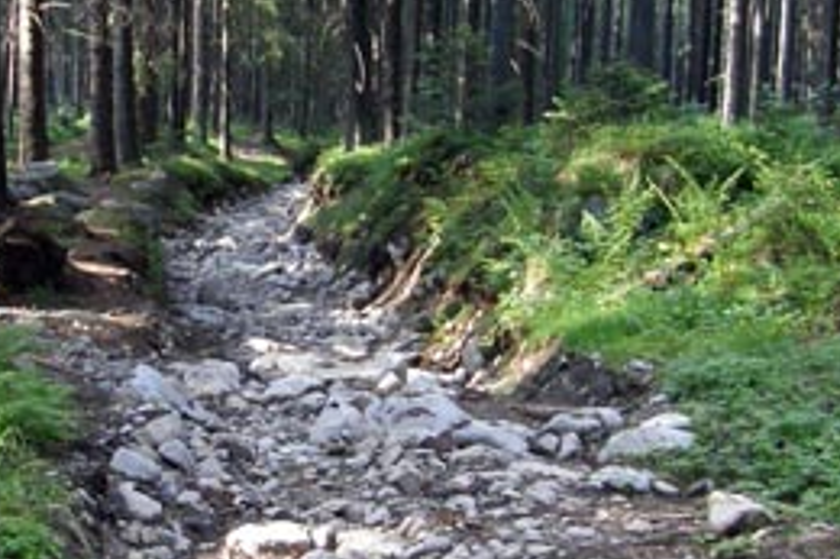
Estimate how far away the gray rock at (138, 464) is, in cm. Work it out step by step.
Edges: (111, 455), (161, 475)
Real span ≈ 30.3 cm
Span in pixels = √((161 - 111)² + (475 - 455)²) = 54 px
Focal length ≈ 1290 px
Distance from the camera = focal length · real span / span in pixels = 1290 · 30.3 / 54 = 723.8 cm
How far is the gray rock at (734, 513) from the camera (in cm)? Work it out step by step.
Edges: (705, 514), (769, 514)
Real span ≈ 29.7 cm
Span in pixels = 769 - 705 = 64 px
Distance from the camera = focal length · real span / span in pixels = 1290 · 29.7 / 64 = 598.6 cm
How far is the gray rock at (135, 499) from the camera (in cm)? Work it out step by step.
Edges: (114, 488), (161, 518)
Real span ≈ 29.8 cm
Span in pixels = √((161 - 114)² + (518 - 488)²) = 56 px
Distance from the camera = focal length · real span / span in pixels = 1290 · 29.8 / 56 = 686.5 cm
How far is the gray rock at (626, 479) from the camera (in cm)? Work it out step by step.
Edges: (590, 476), (655, 484)
Real span ≈ 34.9 cm
Span in pixels = √((655 - 590)² + (484 - 476)²) = 65 px
Distance from the camera = focal length · real span / span in pixels = 1290 · 34.9 / 65 = 692.6 cm
